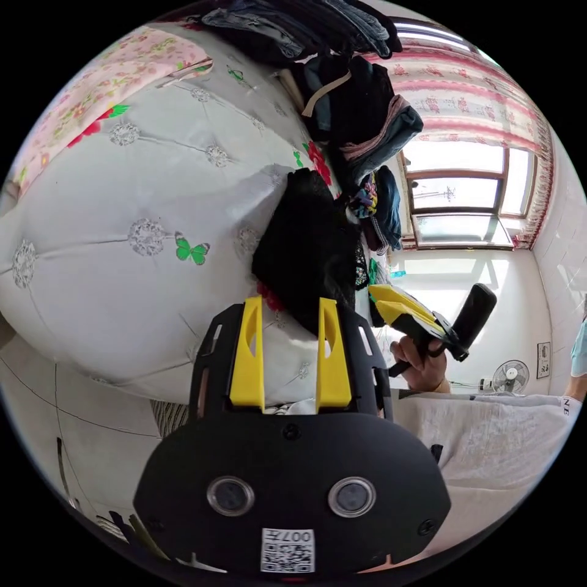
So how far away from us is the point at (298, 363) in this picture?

approx. 0.336 m

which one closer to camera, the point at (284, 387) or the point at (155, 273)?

the point at (155, 273)

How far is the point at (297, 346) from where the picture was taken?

approx. 0.334 m

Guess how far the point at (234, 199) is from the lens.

approx. 0.214 m

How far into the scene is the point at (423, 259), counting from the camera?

approx. 2.279 m

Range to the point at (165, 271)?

approx. 0.141 m

